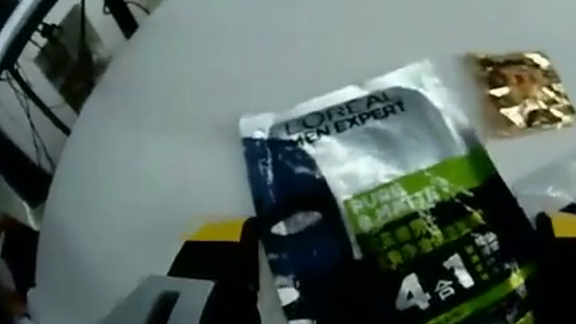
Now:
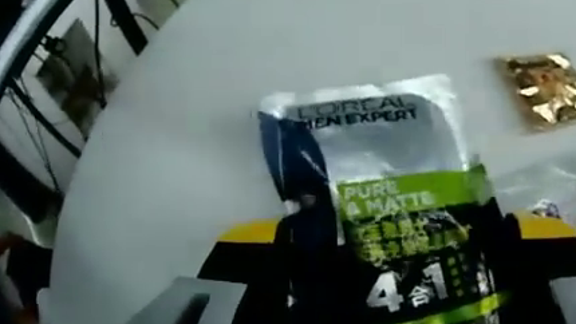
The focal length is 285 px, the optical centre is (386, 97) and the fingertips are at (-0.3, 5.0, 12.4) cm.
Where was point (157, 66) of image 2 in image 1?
[140, 60]
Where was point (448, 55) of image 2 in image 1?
[434, 49]
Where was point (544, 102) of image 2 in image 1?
[514, 104]
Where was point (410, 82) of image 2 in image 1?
[392, 75]
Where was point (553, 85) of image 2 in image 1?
[528, 86]
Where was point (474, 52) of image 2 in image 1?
[457, 48]
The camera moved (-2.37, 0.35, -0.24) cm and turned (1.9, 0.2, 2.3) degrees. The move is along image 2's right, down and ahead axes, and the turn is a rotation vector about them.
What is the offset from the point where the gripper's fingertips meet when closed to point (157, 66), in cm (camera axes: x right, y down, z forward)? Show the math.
In image 1: (140, 60)
Lens distortion: too large to triangulate
Depth by eye ~ 20.4 cm
Right of the camera ~ -21.8 cm
Down from the camera ~ -3.0 cm
From the fingertips = (right, down, depth) - fingertips = (-21.8, -3.0, 20.4) - (-0.3, 5.0, 12.4) = (-21.5, -8.0, 8.0) cm
Would closing now pinch that exact spot? no
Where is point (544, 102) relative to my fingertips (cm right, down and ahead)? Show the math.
In image 1: (514, 104)
Lens distortion: too large to triangulate
Depth by eye ~ 16.2 cm
Right of the camera ~ 10.1 cm
Down from the camera ~ 0.3 cm
From the fingertips = (right, down, depth) - fingertips = (10.1, 0.3, 16.2) - (-0.3, 5.0, 12.4) = (10.4, -4.7, 3.8) cm
Would closing now pinch that exact spot? no
